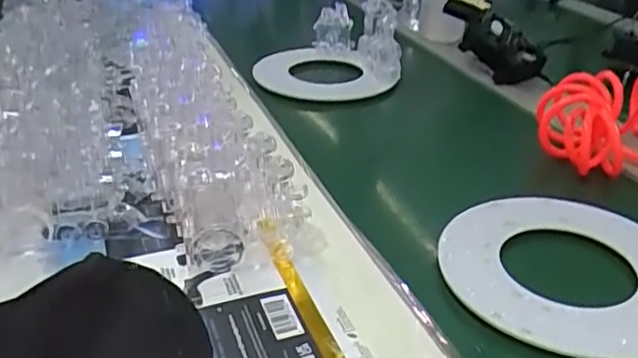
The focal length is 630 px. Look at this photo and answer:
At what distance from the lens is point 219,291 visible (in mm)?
459

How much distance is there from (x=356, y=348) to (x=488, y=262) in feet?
0.435

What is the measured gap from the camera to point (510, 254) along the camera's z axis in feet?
1.694

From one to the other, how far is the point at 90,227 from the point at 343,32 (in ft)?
1.710

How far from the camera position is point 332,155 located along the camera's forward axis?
914mm

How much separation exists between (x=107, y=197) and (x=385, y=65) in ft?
1.472

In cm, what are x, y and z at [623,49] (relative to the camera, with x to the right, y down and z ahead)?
(42.5, -18.0, 88.4)

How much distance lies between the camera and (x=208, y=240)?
479 millimetres

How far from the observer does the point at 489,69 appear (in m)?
0.876

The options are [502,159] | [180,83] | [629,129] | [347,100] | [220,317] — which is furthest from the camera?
[502,159]

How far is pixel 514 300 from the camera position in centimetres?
44.8

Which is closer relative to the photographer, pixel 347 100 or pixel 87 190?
pixel 87 190

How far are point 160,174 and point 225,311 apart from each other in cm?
15.9

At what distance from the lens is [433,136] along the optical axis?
3.315ft

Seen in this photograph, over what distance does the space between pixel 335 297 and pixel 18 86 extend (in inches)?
13.86

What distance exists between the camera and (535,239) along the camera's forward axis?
20.86 inches

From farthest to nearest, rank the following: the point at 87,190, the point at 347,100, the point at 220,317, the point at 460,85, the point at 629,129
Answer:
the point at 460,85, the point at 347,100, the point at 629,129, the point at 87,190, the point at 220,317

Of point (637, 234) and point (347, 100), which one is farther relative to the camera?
point (347, 100)

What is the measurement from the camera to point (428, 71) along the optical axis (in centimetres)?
111.3

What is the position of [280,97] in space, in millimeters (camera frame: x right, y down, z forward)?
(-49, -103, 803)

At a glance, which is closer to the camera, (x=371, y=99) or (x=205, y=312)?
(x=205, y=312)

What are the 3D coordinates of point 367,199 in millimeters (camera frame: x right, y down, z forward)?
(82, 36, 1079)

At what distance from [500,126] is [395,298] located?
0.699 meters
